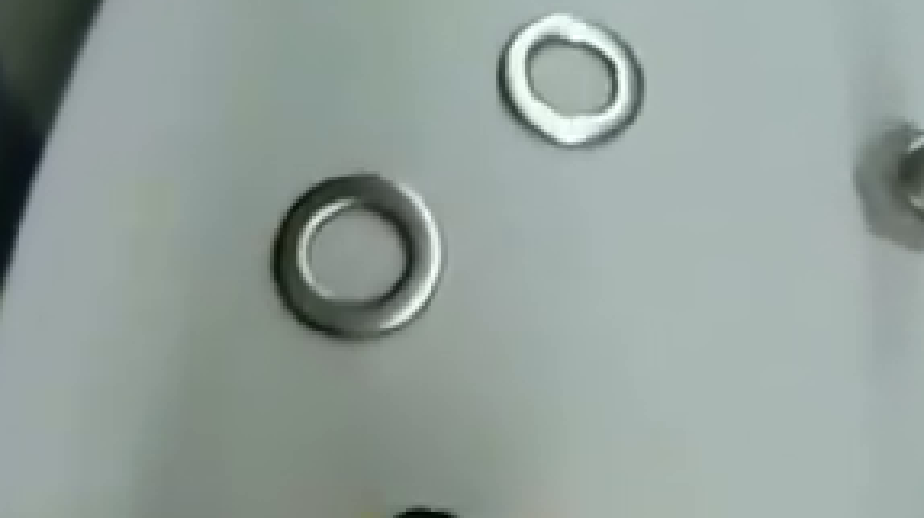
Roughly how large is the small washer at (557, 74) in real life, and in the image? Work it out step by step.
Physical size ≈ 3.4 cm
Opposite edges: (505, 49), (635, 113)
Apparent size = √((635 − 505)² + (113 − 49)²) = 145 px
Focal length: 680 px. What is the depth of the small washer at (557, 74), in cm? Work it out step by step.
Depth = focal length × physical size ÷ apparent size = 680 × 3.4 ÷ 145 = 15.9 cm
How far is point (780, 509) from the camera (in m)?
0.124
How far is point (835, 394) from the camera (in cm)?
13.1
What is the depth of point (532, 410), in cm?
13.3
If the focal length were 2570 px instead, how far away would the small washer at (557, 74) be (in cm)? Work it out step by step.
Depth = focal length × physical size ÷ apparent size = 2570 × 3.4 ÷ 145 = 60.3 cm
